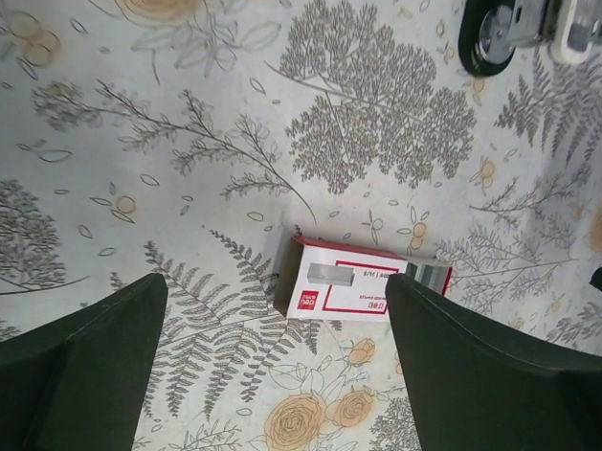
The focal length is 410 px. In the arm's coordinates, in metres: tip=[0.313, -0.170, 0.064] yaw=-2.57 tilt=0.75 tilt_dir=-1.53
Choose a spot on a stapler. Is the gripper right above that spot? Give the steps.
Stapler: pixel (570, 20)
Where the gripper would land: (231, 240)
Offset right in the picture: about 0.208 m
Offset up in the picture: about 0.115 m
Picture right, in the arm's axes = (cos(yaw), sin(yaw)) = (cos(-2.57), sin(-2.57)) = (-0.841, -0.541)
Picture up, in the arm's axes = (-sin(yaw), cos(yaw)) = (0.541, -0.841)
Move = offset right * picture right + offset up * picture up = 0.208 * (-0.841, -0.541) + 0.115 * (0.541, -0.841) = (-0.113, -0.209) m
New position = tip + move = (0.313, -0.170) + (-0.113, -0.209) = (0.200, -0.379) m
Distance to move = sqrt((-0.113)^2 + (-0.209)^2) = 0.238 m
Lined up (within 0.02 m)? 0.238 >= 0.02, so no
